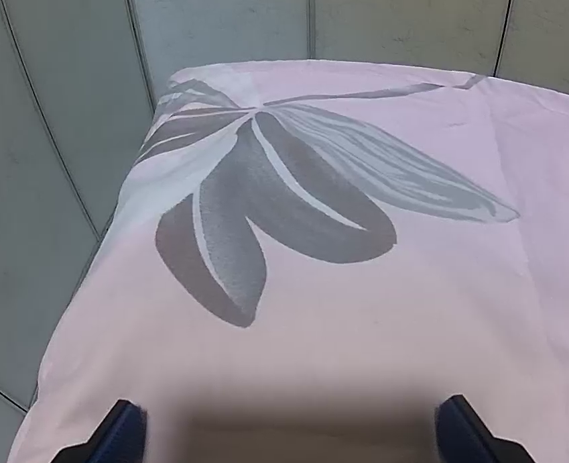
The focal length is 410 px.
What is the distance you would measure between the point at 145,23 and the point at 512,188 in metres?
0.873

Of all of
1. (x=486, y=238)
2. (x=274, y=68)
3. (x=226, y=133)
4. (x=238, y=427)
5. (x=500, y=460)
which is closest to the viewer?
(x=500, y=460)

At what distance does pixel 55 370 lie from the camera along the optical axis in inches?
4.52

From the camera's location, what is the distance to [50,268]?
0.597 m

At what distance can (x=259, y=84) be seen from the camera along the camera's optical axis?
22.6 centimetres

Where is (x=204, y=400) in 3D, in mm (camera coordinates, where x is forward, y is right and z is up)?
(112, -24, -49)

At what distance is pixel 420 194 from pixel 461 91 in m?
0.102

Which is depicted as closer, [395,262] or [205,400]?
[205,400]

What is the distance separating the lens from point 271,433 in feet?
0.345

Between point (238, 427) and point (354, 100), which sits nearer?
point (238, 427)

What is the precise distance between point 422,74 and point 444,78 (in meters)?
0.014

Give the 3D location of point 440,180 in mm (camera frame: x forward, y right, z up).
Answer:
(176, 70, 24)

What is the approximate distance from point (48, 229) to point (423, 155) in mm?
603

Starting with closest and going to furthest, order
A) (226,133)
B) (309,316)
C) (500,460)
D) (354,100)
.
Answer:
(500,460)
(309,316)
(226,133)
(354,100)

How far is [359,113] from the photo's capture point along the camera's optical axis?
20.6 centimetres

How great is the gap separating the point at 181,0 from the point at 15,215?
55.1 cm

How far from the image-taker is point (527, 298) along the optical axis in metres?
0.133

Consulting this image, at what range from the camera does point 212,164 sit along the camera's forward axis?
171 millimetres

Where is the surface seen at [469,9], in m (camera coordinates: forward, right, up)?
(0.689, 0.363, 0.462)

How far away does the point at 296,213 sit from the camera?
15.9 centimetres

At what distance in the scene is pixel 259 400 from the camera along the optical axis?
0.112 meters

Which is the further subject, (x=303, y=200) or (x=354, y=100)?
(x=354, y=100)

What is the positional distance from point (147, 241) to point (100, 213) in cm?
68.7
